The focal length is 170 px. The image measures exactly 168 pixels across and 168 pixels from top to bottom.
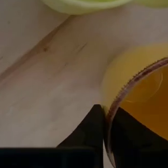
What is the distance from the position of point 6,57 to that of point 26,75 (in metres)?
0.024

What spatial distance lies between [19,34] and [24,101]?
66mm

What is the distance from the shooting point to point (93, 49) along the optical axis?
0.177 meters

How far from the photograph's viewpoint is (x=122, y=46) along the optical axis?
0.181 metres

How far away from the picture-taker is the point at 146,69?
0.080 meters

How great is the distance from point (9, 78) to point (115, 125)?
0.418 ft

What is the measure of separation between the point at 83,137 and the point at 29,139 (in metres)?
0.151

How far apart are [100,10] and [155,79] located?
85mm

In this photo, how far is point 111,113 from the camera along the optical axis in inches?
3.45

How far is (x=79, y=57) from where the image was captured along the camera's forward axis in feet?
0.580

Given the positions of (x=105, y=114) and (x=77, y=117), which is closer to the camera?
(x=105, y=114)

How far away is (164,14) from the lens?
17.8 cm

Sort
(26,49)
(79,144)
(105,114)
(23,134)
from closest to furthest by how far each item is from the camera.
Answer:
(79,144) → (105,114) → (26,49) → (23,134)

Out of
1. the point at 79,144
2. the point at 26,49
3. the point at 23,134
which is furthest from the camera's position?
the point at 23,134

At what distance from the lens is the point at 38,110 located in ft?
0.614

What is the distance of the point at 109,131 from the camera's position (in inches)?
3.48

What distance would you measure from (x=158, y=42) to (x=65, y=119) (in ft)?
0.435

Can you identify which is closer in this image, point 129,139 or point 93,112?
point 129,139

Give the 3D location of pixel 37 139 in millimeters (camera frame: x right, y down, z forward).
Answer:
(-52, 63, 198)

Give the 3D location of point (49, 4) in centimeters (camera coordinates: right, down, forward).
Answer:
(-3.0, -6.9, 15.3)

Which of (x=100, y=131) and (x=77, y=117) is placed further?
(x=77, y=117)

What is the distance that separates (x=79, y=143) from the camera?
60 millimetres

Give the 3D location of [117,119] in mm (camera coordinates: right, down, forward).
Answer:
(16, 17, 81)
